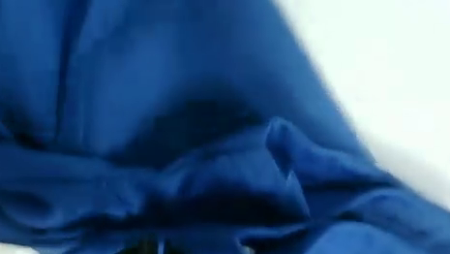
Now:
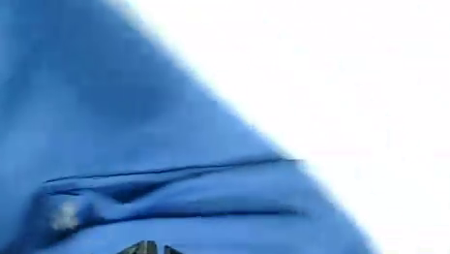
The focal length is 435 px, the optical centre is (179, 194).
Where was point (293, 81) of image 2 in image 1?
[411, 104]
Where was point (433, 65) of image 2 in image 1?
out of view
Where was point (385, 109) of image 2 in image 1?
out of view
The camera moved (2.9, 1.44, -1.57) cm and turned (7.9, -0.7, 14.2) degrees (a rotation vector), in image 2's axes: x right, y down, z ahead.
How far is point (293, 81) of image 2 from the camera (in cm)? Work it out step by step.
In image 1: (411, 104)
Lens distortion: small
With the camera's turn undone = (411, 104) rotated by (-7.9, 0.7, -14.2) degrees = (390, 111)
Parallax in x = 390 − 293 = 97 px
Pixels from centre = 390 − 179 = 211 px
Depth = (focal length × move right − pixels from centre × move ahead) ÷ parallax = (435 × 2.9 − 211 × (-1.57)) ÷ 97 = (1261.5 − (-331.27)) ÷ 97 = 1592.77 ÷ 97 = 16.4 cm
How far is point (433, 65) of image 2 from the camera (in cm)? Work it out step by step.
In image 1: out of view, so can't triangulate
Estimated depth ≈ 16.8 cm
